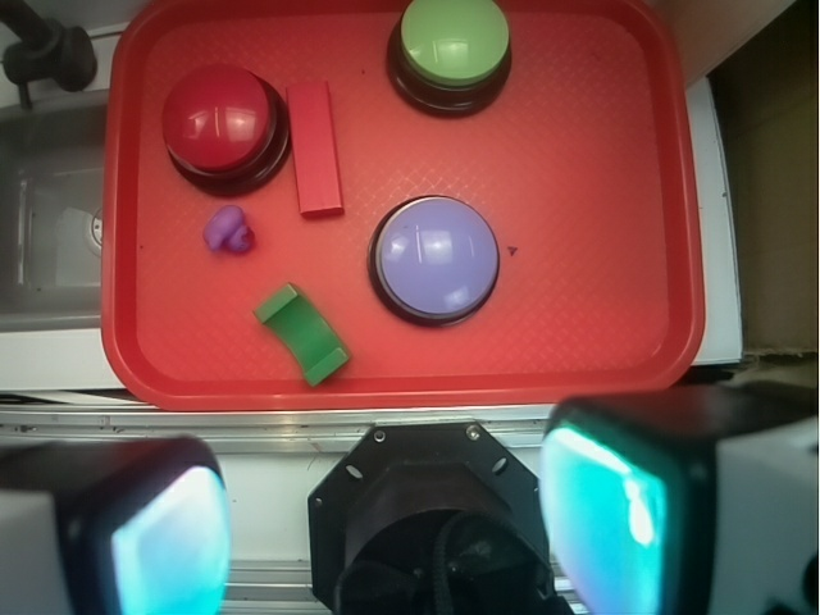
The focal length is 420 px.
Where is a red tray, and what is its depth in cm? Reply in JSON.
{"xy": [602, 256], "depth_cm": 29.7}
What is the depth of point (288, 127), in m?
0.288
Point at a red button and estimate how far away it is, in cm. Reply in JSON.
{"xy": [221, 122], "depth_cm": 26.0}
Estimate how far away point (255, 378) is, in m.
0.292
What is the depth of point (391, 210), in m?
0.282
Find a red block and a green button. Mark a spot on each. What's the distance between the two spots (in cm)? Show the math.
Red block: pixel (317, 150), depth ~ 28.4 cm
Green button: pixel (449, 49), depth ~ 26.7 cm
Offset in the image plane ~ 10.7 cm
Depth offset = 28.4 - 26.7 = 1.7 cm
Total distance = sqrt(offset in the image plane**2 + depth offset**2) = sqrt(10.7**2 + 1.7**2) = 10.8 cm
